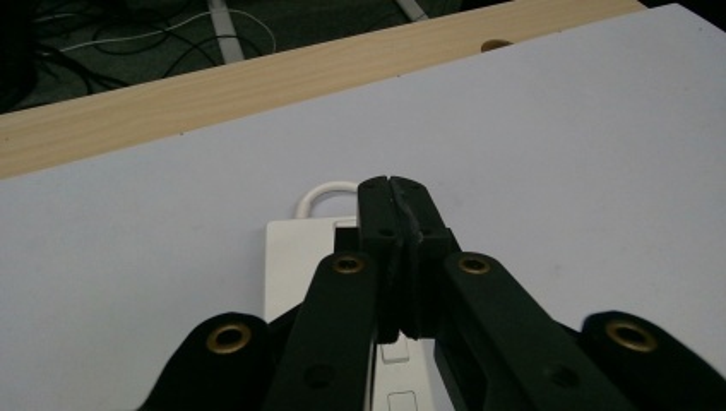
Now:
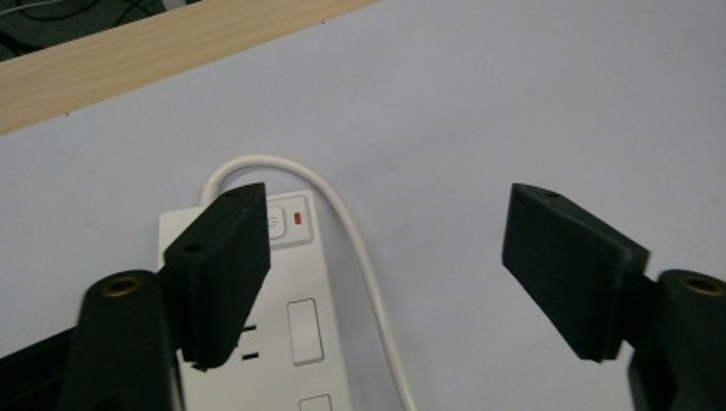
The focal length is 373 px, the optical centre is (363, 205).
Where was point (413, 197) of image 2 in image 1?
[478, 230]
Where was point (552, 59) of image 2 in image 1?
[599, 121]
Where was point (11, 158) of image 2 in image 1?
[135, 167]
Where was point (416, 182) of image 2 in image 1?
[481, 217]
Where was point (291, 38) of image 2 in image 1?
[372, 86]
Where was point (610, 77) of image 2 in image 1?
[652, 141]
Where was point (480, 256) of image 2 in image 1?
[539, 286]
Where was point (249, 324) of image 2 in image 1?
hidden
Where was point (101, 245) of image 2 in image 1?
[207, 246]
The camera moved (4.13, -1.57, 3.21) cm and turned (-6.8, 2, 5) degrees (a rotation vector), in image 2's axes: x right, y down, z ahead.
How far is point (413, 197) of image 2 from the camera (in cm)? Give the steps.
In image 1: (478, 230)
Lens distortion: small
With the camera's turn undone = (478, 230) rotated by (6.8, -2, -5) degrees = (464, 176)
Disparity in x = 464 - 413 = 51 px
Pixels from centre = 464 - 363 = 101 px
Depth = (focal length * move right - pixels from centre * move ahead) / disparity = (373 * 4.13 - 101 * 3.21) / 51 = (1540.49 - 324.21) / 51 = 1216.28 / 51 = 23.8 cm
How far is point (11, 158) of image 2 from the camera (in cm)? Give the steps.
In image 1: (135, 167)
Lens distortion: small
With the camera's turn undone = (135, 167) rotated by (6.8, -2, -5) degrees = (108, 142)
Disparity in x = 108 - 11 = 97 px
Pixels from centre = 108 - 363 = -255 px
Depth = (focal length * move right - pixels from centre * move ahead) / disparity = (373 * 4.13 - (-255) * 3.21) / 97 = (1540.49 - (-818.55)) / 97 = 2359.04 / 97 = 24.3 cm
